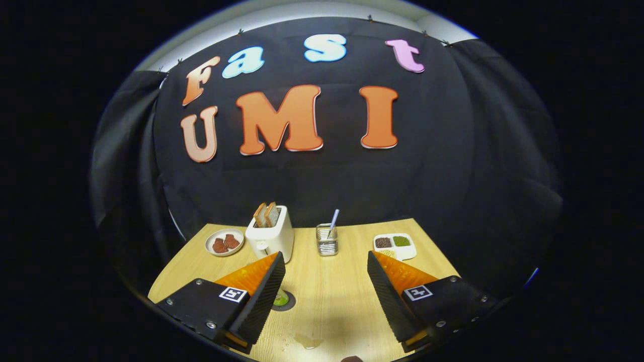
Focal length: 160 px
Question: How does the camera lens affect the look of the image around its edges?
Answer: The wide fisheye lens gives a curved, circular view with black surrounding it.

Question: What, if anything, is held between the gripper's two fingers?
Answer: Nothing

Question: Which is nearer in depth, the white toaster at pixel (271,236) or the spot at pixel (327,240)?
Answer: The nearer one is the white toaster.

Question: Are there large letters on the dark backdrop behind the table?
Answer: Yes, large colourful letters are on the dark backdrop.

